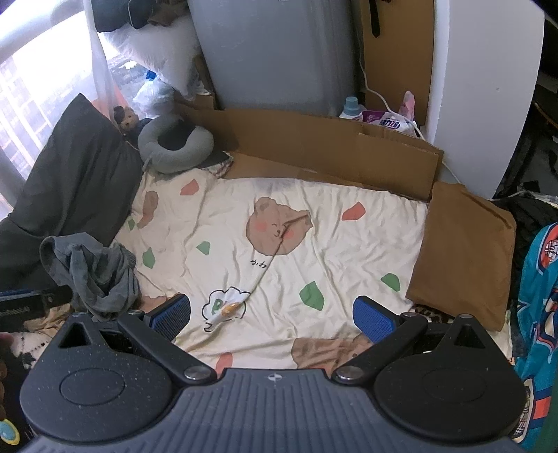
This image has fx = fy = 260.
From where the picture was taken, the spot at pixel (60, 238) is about 22.5 in away.
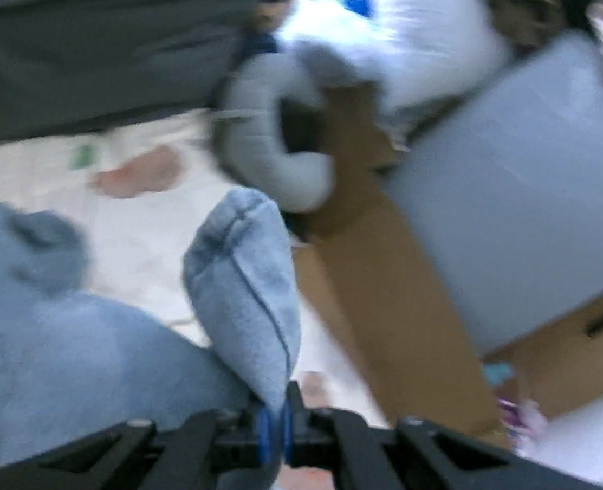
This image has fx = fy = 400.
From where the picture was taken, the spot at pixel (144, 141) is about 22.9 in away.
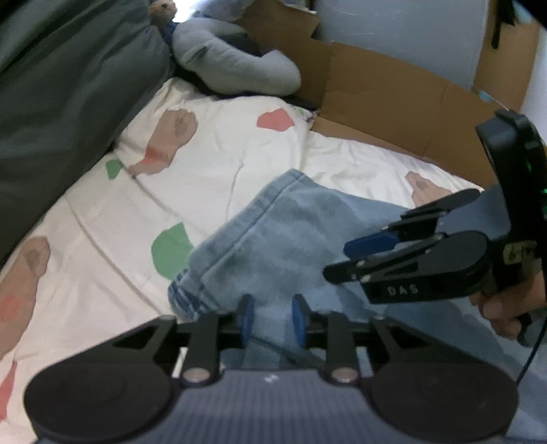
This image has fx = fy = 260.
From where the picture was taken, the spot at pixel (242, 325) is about 3.7 in away.
